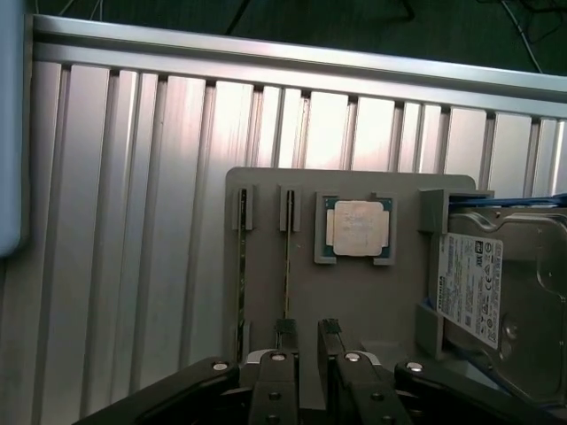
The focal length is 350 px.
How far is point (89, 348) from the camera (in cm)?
29.0
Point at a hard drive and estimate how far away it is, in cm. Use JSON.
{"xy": [496, 301], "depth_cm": 19.6}
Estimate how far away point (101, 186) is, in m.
0.288
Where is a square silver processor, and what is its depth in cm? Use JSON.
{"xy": [358, 227], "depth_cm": 27.3}
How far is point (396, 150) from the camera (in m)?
0.295
